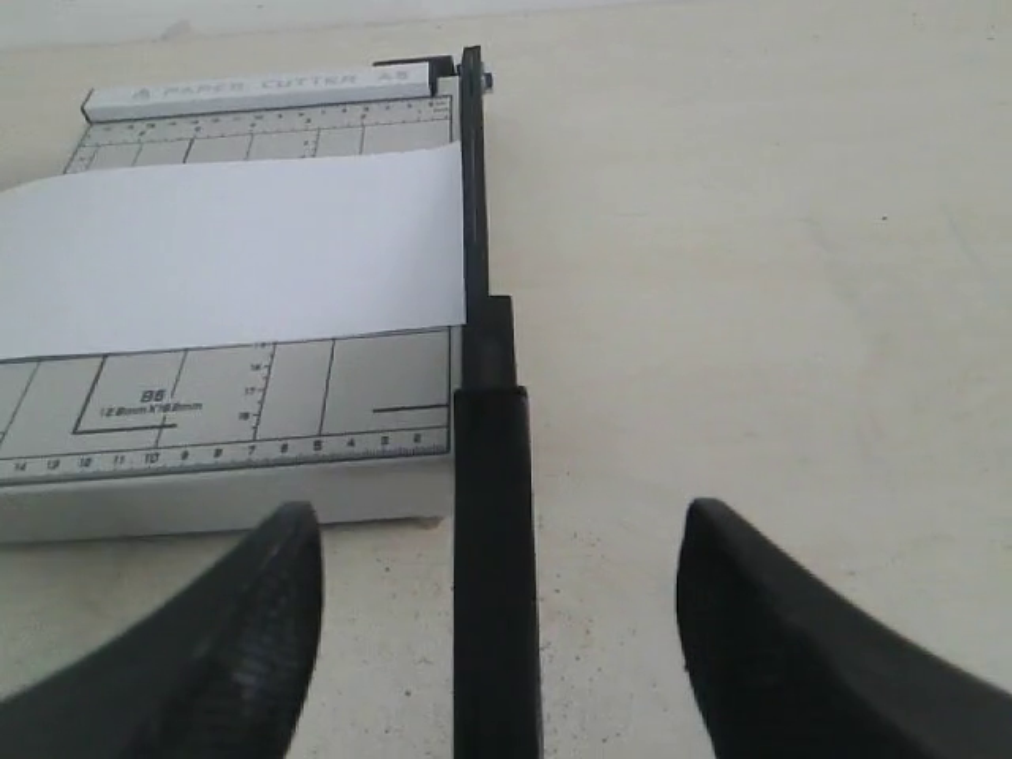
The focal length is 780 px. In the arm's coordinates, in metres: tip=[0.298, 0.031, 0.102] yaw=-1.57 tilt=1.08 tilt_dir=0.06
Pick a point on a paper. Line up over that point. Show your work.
Paper: pixel (258, 252)
Where the gripper would land: (518, 657)
Error right in the image ~ -0.096 m
Error up in the image ~ 0.160 m
Image right, in the arm's axes = (cos(yaw), sin(yaw)) = (cos(-1.57), sin(-1.57)) = (0.001, -1.000)
Image up, in the arm's axes = (-sin(yaw), cos(yaw)) = (1.000, 0.001)
Move = error right * image right + error up * image up = -0.096 * (0.001, -1.000) + 0.160 * (1.000, 0.001) = (0.160, 0.096) m
New position = tip + move = (0.298, 0.031) + (0.160, 0.096) = (0.458, 0.127) m
Length of the move = sqrt(0.160**2 + 0.096**2) = 0.187 m
Lined up before the move (within 0.02 m)? 0.187 >= 0.02, so no
